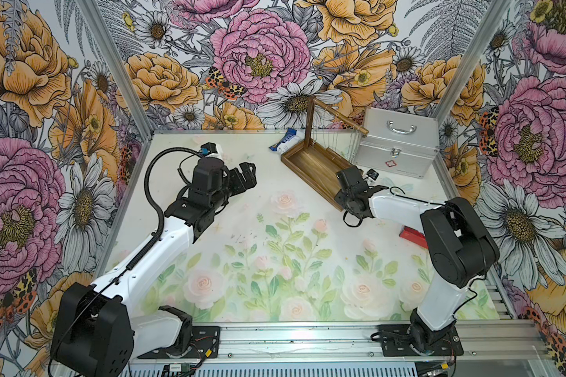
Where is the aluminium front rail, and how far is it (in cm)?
(255, 342), 76.9 cm
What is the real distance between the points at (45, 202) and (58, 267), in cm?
17.7
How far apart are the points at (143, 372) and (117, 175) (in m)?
0.62
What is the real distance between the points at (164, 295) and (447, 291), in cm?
70.5
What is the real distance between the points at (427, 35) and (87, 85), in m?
1.07
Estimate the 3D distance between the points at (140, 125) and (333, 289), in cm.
95.9
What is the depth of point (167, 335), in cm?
61.1
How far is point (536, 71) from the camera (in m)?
0.77
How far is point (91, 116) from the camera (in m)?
0.90
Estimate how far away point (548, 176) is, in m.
0.74
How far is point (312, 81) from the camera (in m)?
1.10
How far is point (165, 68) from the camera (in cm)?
104.8
